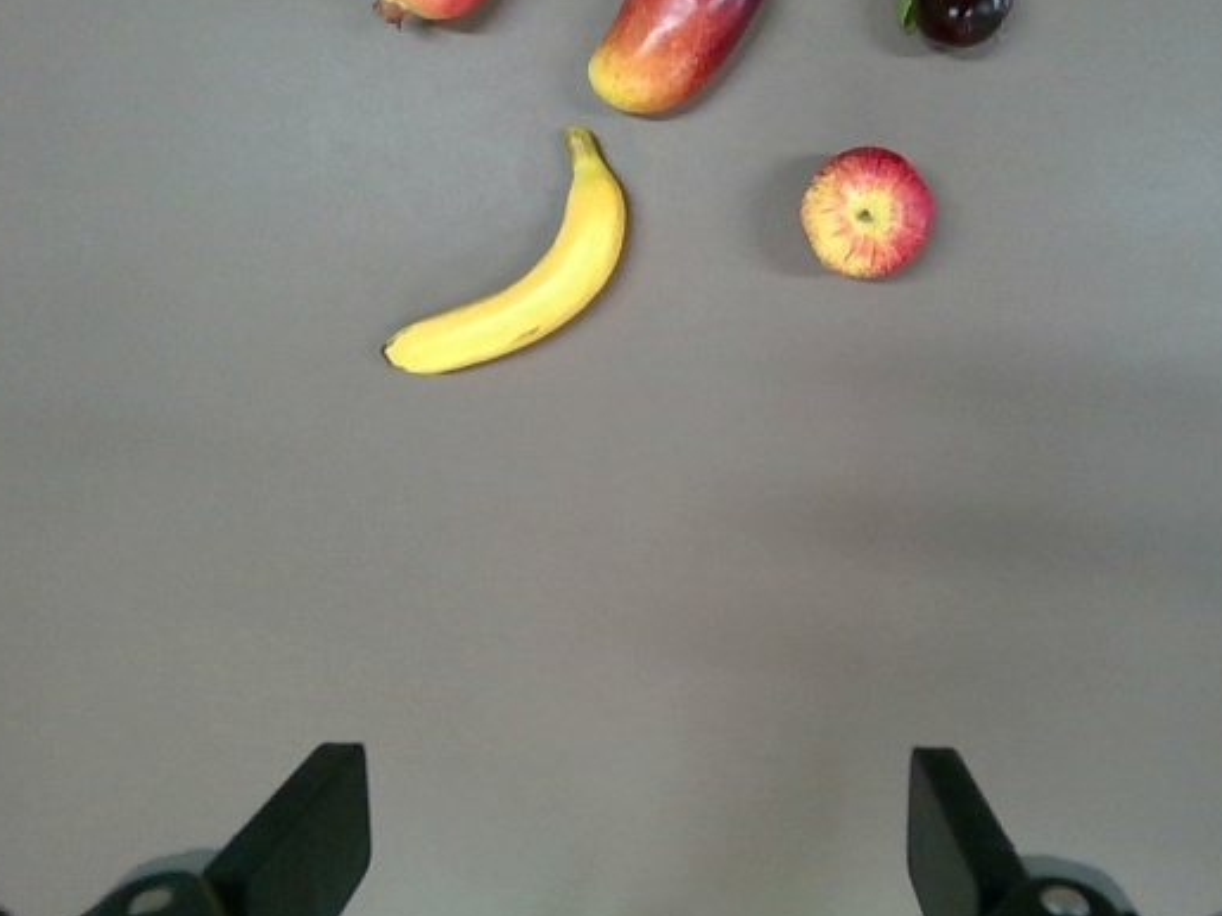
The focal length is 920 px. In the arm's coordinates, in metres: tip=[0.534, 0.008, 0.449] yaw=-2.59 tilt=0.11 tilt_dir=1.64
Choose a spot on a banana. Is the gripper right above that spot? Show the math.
Banana: at (511, 319)
Spot straight below the gripper: (716, 411)
Offset right in the image ≈ -0.124 m
Offset up in the image ≈ 0.064 m
Image right, in the arm's axes = (cos(yaw), sin(yaw)) = (cos(-2.59), sin(-2.59)) = (-0.852, -0.524)
Image up, in the arm's axes = (-sin(yaw), cos(yaw)) = (0.524, -0.852)
Move = offset right × image right + offset up × image up = -0.124 × (-0.852, -0.524) + 0.064 × (0.524, -0.852) = (0.139, 0.010) m
New position = tip + move = (0.534, 0.008) + (0.139, 0.010) = (0.673, 0.018) m
Distance to move = √(0.139² + 0.010²) = 0.139 m
Lined up (within 0.02 m)? 0.139 ≥ 0.02, so no
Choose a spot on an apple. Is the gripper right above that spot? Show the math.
Apple: at (869, 210)
Spot straight below the gripper: (716, 411)
Offset right in the image ≈ 0.090 m
Offset up in the image ≈ 0.123 m
Image right, in the arm's axes = (cos(yaw), sin(yaw)) = (cos(-2.59), sin(-2.59)) = (-0.852, -0.524)
Image up, in the arm's axes = (-sin(yaw), cos(yaw)) = (0.524, -0.852)
Move = offset right × image right + offset up × image up = 0.090 × (-0.852, -0.524) + 0.123 × (0.524, -0.852) = (-0.012, -0.152) m
New position = tip + move = (0.534, 0.008) + (-0.012, -0.152) = (0.522, -0.144) m
Distance to move = √((-0.012)² + (-0.152)²) = 0.152 m
Lined up (within 0.02 m)? 0.152 ≥ 0.02, so no
